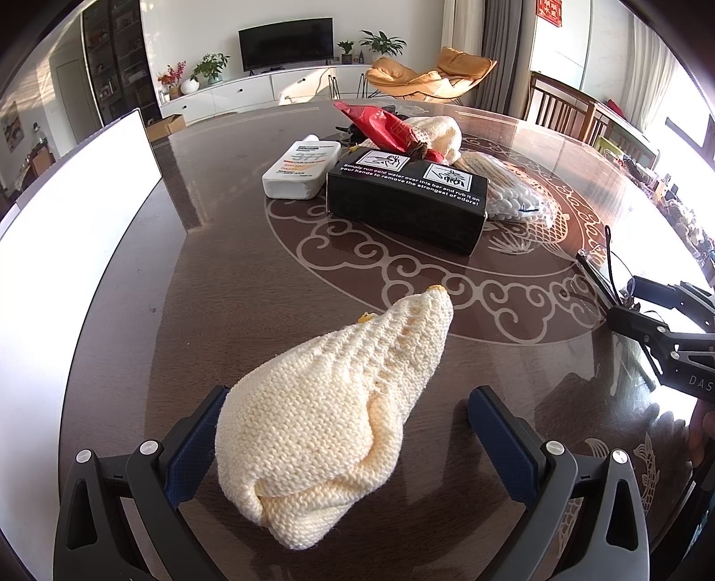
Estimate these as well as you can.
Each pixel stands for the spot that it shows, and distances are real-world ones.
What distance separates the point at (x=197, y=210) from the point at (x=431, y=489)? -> ~26.0 cm.
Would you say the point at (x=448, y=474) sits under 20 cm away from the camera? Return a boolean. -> True
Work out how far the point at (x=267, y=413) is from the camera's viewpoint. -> ~6.4 cm.
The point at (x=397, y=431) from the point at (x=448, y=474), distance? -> ~5.6 cm.
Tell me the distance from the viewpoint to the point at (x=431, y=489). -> ~9.3 cm.
